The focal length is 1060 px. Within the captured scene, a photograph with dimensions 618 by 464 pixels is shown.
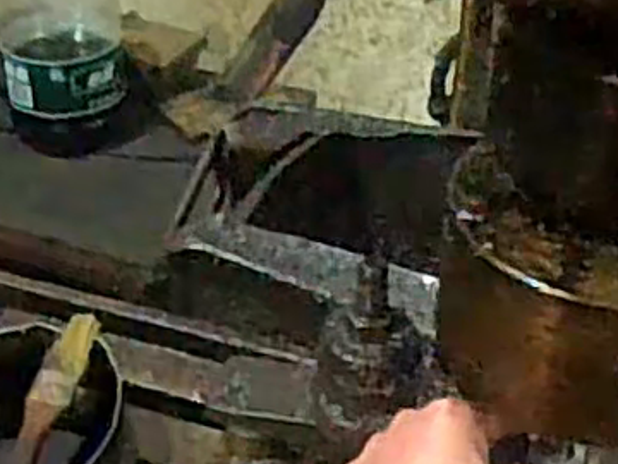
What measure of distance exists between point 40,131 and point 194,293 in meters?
0.884

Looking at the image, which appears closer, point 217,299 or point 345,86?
point 217,299

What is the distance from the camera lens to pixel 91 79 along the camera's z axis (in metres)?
1.510

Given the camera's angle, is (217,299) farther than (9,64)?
No

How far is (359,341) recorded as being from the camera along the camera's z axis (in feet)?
1.635

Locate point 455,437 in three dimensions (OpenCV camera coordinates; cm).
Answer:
(6.2, 8.8, 45.4)

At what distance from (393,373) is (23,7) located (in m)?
1.194

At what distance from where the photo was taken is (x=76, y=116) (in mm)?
1521

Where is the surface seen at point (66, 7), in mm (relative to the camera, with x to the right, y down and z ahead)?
(-350, -322, 1510)

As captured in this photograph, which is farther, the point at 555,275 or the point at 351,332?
the point at 351,332

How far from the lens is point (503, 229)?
404 mm

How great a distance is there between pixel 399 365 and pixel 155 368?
0.177 m

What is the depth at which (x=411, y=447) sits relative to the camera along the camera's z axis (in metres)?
0.456

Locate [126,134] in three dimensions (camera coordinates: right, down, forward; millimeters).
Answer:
(-269, -143, 1546)

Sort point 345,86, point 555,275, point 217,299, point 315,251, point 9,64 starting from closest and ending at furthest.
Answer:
point 555,275
point 315,251
point 217,299
point 9,64
point 345,86

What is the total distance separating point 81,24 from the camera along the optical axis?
1.540 metres

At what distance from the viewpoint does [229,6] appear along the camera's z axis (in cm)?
180.9

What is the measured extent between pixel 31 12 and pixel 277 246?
995mm

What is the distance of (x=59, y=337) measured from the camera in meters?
0.542

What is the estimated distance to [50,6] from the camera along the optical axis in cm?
151.5

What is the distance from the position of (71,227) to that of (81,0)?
329mm

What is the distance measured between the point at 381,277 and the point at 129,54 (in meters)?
1.125

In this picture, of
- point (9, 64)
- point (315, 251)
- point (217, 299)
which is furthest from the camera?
point (9, 64)
